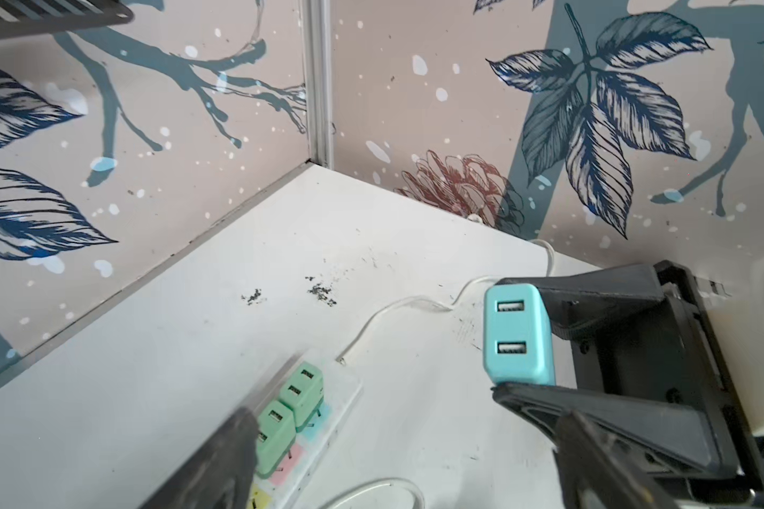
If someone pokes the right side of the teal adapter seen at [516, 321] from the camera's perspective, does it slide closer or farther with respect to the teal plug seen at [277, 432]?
closer
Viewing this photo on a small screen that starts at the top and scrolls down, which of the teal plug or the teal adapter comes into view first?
the teal adapter
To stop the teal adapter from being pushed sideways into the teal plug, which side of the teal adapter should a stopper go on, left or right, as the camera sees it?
left
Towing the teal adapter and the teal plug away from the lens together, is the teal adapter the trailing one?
yes
